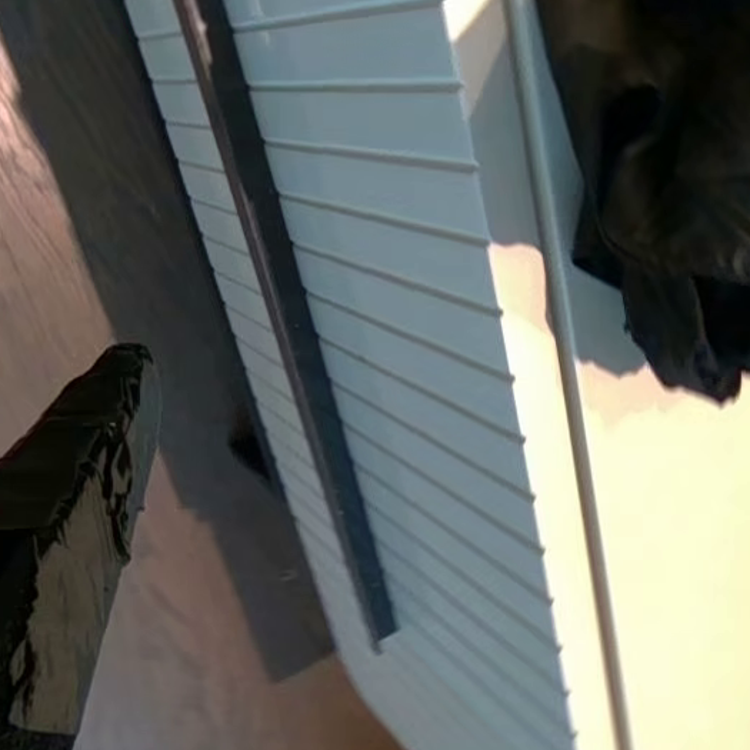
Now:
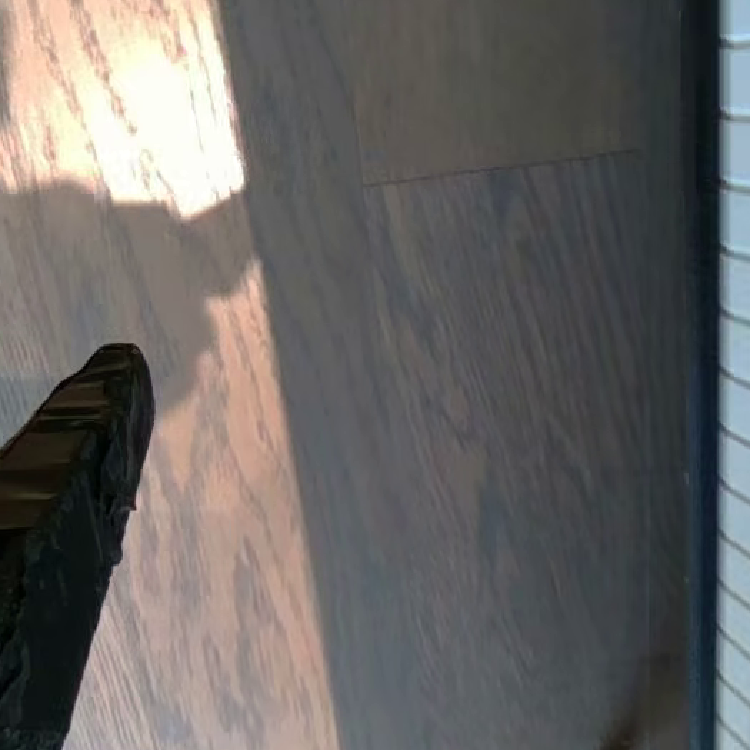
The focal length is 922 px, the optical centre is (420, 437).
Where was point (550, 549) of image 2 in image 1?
[141, 271]
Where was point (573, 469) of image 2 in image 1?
[141, 207]
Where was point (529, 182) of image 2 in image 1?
out of view
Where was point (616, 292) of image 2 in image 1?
[134, 67]
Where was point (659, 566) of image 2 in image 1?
hidden
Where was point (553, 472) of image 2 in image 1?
[125, 210]
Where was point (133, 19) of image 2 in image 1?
out of view
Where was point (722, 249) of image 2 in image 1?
out of view
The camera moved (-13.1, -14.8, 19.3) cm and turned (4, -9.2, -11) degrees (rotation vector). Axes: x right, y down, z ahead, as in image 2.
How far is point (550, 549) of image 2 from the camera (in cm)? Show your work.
Match in image 1: (141, 271)
Lens distortion: small
Without the rotation = (141, 271) rotated by (-4, 9.2, 11) degrees = (327, 307)
Parallax in y = 307 - 549 = -242 px
Pixels from centre = 307 - 437 = -130 px
Depth = (focal length · move down - pixels from centre · move ahead) / parallax = (922 · (-14.8) - (-130) · 19.3) / (-242) = (-13645.6 - (-2509)) / (-242) = -11136.6 / (-242) = 46.0 cm
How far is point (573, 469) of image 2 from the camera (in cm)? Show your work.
Match in image 1: (141, 207)
Lens distortion: small
Without the rotation = (141, 207) rotated by (-4, 9.2, 11) degrees = (339, 247)
Parallax in x = 339 - 573 = -234 px
Pixels from centre = 339 - 420 = -81 px
Depth = (focal length · move right - pixels from centre · move ahead) / parallax = (922 · (-13.1) - (-81) · 19.3) / (-234) = (-12078.2 - (-1563.3)) / (-234) = -10514.9 / (-234) = 44.9 cm
